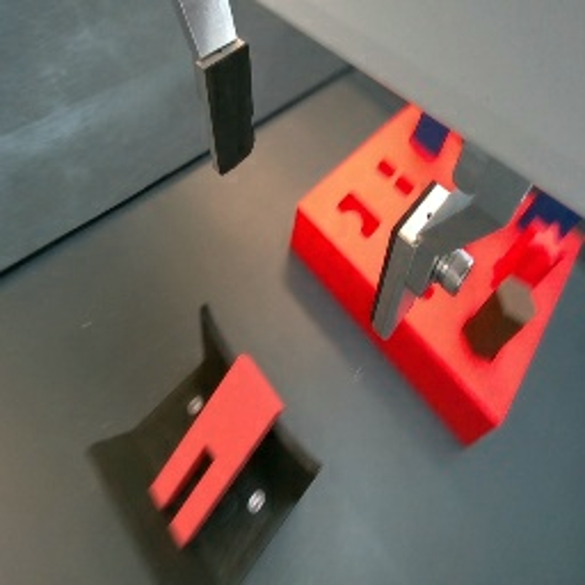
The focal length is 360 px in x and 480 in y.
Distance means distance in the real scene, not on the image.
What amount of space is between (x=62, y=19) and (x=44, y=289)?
194mm

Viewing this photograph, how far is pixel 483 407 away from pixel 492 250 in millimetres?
139

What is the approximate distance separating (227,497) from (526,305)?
259 mm

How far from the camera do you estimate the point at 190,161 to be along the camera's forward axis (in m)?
0.417

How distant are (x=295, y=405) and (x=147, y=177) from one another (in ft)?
0.802

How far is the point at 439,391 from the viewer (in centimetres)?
32.0

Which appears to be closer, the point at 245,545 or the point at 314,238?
the point at 245,545

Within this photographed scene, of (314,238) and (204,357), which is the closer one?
(204,357)

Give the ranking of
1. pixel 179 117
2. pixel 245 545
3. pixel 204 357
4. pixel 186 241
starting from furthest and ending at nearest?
1. pixel 179 117
2. pixel 186 241
3. pixel 204 357
4. pixel 245 545

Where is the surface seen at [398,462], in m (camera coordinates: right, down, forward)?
(0.099, 0.112, 0.312)

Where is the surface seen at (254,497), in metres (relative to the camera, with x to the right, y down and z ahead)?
(-0.024, 0.117, 0.272)

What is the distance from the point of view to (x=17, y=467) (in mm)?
267

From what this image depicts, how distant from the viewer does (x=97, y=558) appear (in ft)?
0.824

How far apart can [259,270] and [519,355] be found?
0.252 metres

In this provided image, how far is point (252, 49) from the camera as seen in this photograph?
45.3cm

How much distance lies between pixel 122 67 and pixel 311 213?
0.753 ft

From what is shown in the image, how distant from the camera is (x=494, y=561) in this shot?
0.290 metres

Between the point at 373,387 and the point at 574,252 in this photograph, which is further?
the point at 574,252

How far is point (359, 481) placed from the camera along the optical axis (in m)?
0.301

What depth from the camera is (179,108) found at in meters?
0.405

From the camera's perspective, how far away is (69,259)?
0.346m

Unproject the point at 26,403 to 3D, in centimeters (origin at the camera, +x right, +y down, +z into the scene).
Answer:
(-21.0, 6.7, 28.6)

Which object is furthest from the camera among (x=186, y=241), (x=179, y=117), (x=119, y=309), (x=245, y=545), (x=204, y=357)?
(x=179, y=117)
